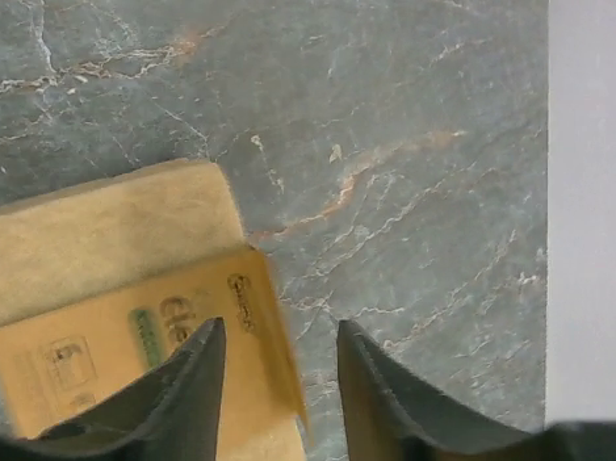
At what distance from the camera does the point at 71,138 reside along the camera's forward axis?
0.219 metres

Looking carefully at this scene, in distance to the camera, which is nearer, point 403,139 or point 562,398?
point 403,139

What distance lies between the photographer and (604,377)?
1.268ft

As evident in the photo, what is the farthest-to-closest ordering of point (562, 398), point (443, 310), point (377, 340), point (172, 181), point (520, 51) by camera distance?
point (562, 398)
point (520, 51)
point (443, 310)
point (377, 340)
point (172, 181)

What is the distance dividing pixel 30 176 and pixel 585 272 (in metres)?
0.378

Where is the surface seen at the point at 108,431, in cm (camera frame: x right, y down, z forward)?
(-2.9, 2.9, 7.1)

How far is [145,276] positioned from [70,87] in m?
0.096

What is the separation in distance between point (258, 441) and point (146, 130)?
146mm

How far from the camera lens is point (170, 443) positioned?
7.4cm

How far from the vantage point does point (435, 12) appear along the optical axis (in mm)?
325

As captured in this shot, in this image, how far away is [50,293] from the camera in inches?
6.63

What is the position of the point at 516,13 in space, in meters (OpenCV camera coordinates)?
(0.142, -0.148, 0.363)

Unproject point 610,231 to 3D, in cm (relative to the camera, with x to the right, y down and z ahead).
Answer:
(21.9, 0.1, 37.8)

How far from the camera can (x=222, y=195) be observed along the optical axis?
0.201 meters

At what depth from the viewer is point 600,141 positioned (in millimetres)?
382

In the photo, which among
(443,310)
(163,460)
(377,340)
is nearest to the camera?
(163,460)

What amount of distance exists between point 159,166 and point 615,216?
321mm

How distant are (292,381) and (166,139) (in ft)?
0.409

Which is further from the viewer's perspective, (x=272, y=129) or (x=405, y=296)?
(x=405, y=296)

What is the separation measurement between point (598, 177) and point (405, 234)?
0.173m

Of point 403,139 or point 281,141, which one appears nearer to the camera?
point 281,141

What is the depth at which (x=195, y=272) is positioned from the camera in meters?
0.193

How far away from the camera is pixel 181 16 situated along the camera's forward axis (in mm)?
244
